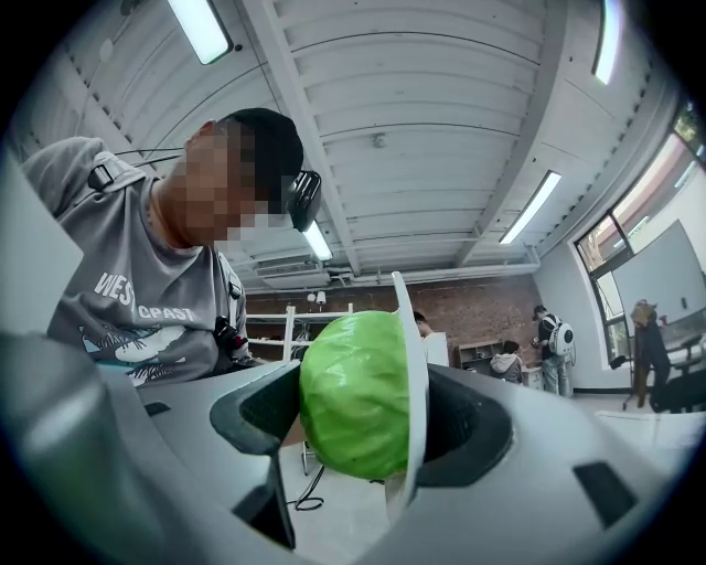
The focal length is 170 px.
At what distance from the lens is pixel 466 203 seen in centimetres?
175.3

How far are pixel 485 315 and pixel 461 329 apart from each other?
57.7 centimetres

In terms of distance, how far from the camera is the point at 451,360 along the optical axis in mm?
2388

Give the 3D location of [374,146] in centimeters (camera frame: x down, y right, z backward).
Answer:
(-123.0, 18.3, -126.3)

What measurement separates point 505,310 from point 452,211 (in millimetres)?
2231

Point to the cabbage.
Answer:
[354,392]

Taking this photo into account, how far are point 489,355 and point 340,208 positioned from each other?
3195 mm

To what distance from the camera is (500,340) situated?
228.3 cm

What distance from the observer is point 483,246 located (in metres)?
2.50

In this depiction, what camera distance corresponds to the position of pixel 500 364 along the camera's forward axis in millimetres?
1460

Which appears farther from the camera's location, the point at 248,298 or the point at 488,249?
the point at 248,298

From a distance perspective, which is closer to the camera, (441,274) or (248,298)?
(441,274)

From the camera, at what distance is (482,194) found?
1.59 m

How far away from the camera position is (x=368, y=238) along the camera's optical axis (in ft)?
8.09

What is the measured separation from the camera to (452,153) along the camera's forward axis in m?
1.24

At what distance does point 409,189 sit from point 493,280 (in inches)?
102.44

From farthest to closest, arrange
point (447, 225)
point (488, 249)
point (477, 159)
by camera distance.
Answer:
point (488, 249), point (447, 225), point (477, 159)

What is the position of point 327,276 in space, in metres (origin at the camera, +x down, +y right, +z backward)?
(-0.094, -0.474, -2.875)
